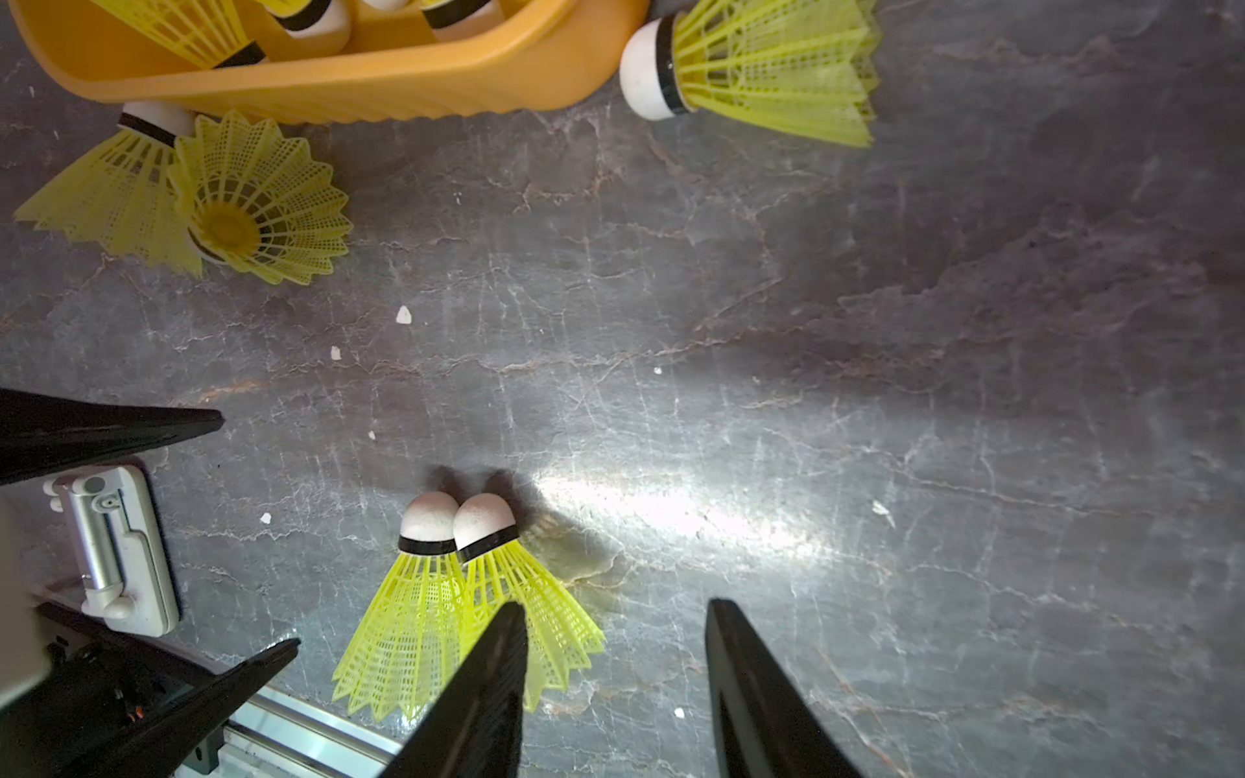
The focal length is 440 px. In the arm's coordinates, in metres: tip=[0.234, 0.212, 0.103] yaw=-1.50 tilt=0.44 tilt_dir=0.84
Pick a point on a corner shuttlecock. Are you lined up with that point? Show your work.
Corner shuttlecock: at (399, 662)
Spot straight below the gripper: (687, 477)
Gap right in the image: about -0.110 m
Gap up in the image: about -0.072 m
Image right, in the arm's axes = (cos(yaw), sin(yaw)) = (cos(-1.50), sin(-1.50)) = (0.071, -0.997)
Image up, in the arm's axes = (-sin(yaw), cos(yaw)) = (0.997, 0.071)
Move = gap right * image right + gap up * image up = -0.110 * (0.071, -0.997) + (-0.072) * (0.997, 0.071) = (-0.080, 0.105) m
Target = tip + move = (0.234, 0.212) + (-0.080, 0.105) = (0.154, 0.317) m
Length of the move = sqrt((-0.080)^2 + 0.105^2) = 0.132 m
Lined up (within 0.02 m)? 0.132 >= 0.02, so no
